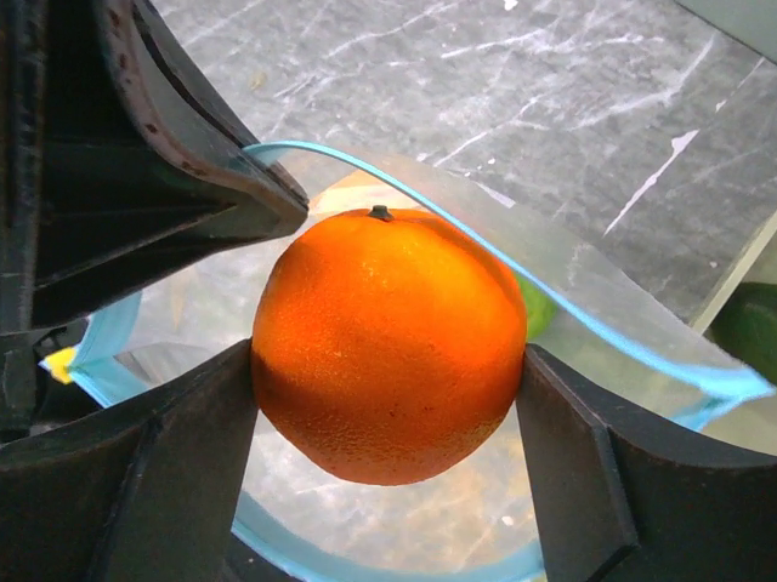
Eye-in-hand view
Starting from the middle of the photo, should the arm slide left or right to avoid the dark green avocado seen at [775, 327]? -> left
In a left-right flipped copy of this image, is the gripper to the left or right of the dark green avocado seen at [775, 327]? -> right
